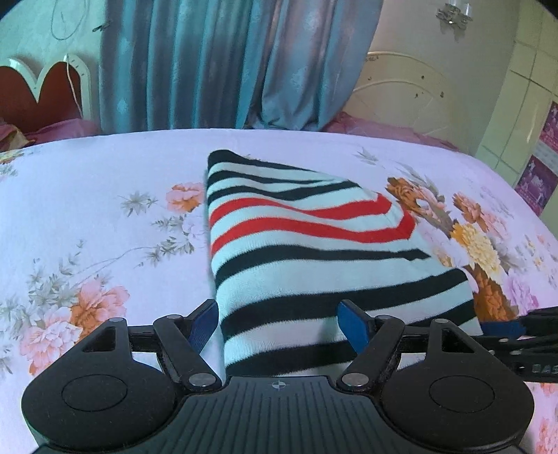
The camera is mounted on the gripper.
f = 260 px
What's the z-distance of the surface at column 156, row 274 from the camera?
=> About 8.7 inches
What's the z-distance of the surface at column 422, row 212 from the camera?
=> About 15.5 inches
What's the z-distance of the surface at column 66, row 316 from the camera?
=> About 6.5 inches
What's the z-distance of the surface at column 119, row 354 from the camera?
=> About 2.5 inches
